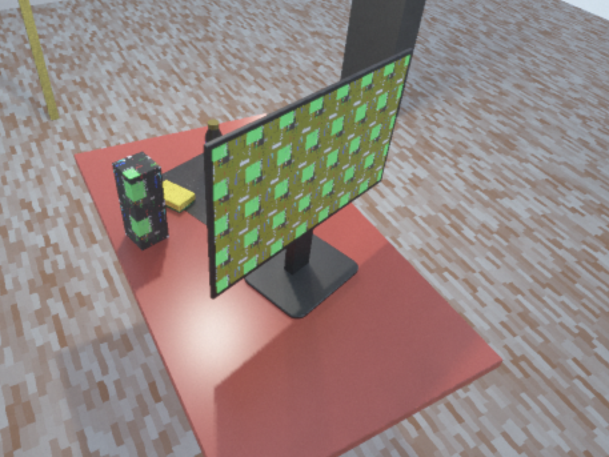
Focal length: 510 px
- Check which of the sponge @ 177,197 and the box @ 141,199 is farther from the camera.
1) the sponge 2) the box
- 1
- what depth is pixel 300,111 at
1) 169.0 cm 2) 354.7 cm 3) 80.5 cm 4) 38.3 cm
- 3
- If I drew a straight line from the box @ 141,199 to pixel 200,229, how long would it be?
1) 40.7 cm 2) 18.8 cm
- 2
- camera to the monitor @ 297,187 distance pls
1) 195.3 cm 2) 91.8 cm 3) 133.9 cm
- 2
- i need the depth for pixel 45,133
1) 130.3 cm 2) 182.7 cm 3) 256.3 cm
- 3
